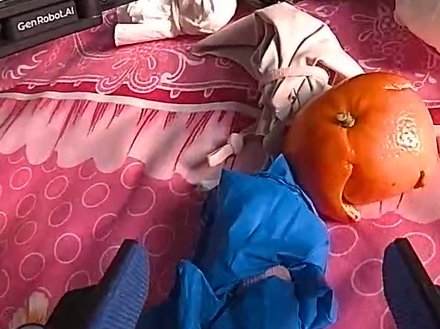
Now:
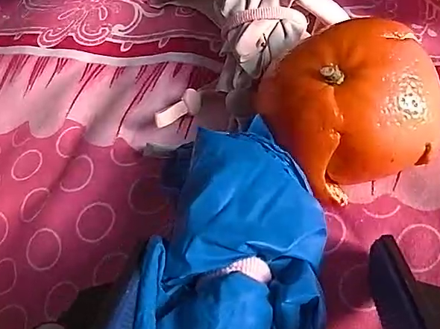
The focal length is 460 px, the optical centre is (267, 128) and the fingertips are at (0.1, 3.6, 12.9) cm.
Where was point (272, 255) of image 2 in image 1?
[293, 262]
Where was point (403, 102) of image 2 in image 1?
[401, 139]
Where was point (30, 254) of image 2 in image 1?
[102, 267]
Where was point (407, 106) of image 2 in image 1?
[404, 141]
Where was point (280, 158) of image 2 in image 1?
[293, 190]
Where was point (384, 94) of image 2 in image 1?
[385, 133]
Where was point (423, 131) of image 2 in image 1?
[418, 161]
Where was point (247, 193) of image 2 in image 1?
[271, 218]
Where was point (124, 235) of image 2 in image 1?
[179, 252]
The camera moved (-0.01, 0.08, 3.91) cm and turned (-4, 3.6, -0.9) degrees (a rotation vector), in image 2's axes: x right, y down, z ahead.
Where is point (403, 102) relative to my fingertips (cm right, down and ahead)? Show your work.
Same point in image 1: (401, 139)
Lens distortion: small
Corrected for the turn = (401, 139) rotated by (4, -3.6, 0.9) degrees = (370, 109)
Shift in x = 370 − 403 = -33 px
Pixels from centre = 370 − 267 = 103 px
Depth = (focal length × move right − pixels from centre × move ahead) ÷ shift = (460 × (-0.01) − 103 × 3.91) ÷ (-33) = (-4.6 − 402.73) ÷ (-33) = -407.33 ÷ (-33) = 12.3 cm
Right of the camera = (x − centre x) × depth ÷ focal length = (403 − 267) × 12.3 ÷ 460 = 3.6 cm
Down from the camera = (y − centre y) × depth ÷ focal length = (102 − 128) × 12.3 ÷ 460 = -0.7 cm
Offset = (right, down, depth) − fingertips = (3.6, -0.7, 12.3) − (0.1, 3.6, 12.9) = (3.5, -4.3, -0.6) cm
Would closing now pinch that exact spot? no
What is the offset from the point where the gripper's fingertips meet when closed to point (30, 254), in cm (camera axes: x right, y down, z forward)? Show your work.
Same point in image 1: (102, 267)
Lens distortion: too large to triangulate
Depth by eye ≈ 14.0 cm
Right of the camera ≈ -8.2 cm
Down from the camera ≈ 4.4 cm
Offset = (right, down, depth) − fingertips = (-8.2, 4.4, 14.0) − (0.1, 3.6, 12.9) = (-8.3, 0.8, 1.1) cm
Would closing now pinch that exact spot? no
